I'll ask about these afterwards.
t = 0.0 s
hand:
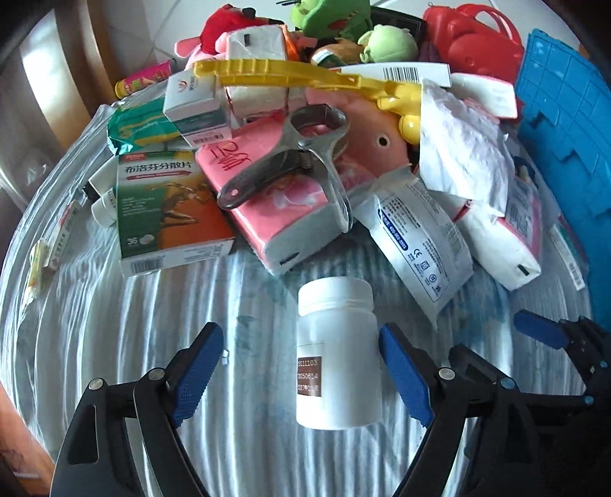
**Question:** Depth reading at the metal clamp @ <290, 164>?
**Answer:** 13.2 cm

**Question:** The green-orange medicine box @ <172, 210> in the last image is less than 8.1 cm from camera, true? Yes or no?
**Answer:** no

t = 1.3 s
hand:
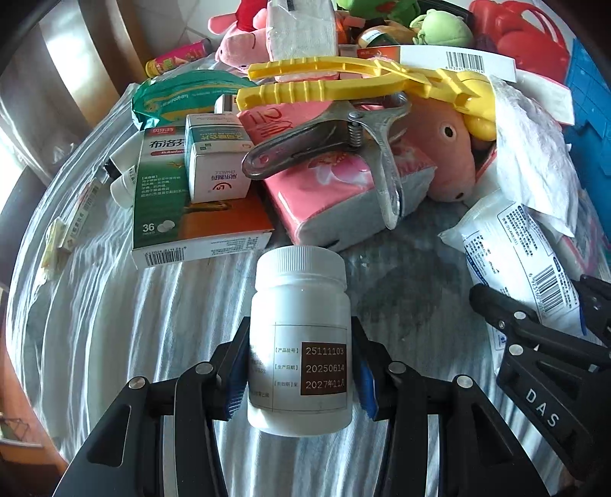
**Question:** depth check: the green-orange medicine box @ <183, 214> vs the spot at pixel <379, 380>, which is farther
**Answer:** the green-orange medicine box @ <183, 214>

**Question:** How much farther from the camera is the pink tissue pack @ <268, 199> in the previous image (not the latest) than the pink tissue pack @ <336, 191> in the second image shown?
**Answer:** 3.1 cm

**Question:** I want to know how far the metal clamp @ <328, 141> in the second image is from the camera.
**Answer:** 9.8 cm

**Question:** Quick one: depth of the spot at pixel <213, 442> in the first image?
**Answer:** 11.2 cm

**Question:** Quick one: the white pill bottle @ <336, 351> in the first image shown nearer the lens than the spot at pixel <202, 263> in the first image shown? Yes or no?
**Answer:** yes

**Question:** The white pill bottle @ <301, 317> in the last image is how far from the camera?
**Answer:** 8.5 cm

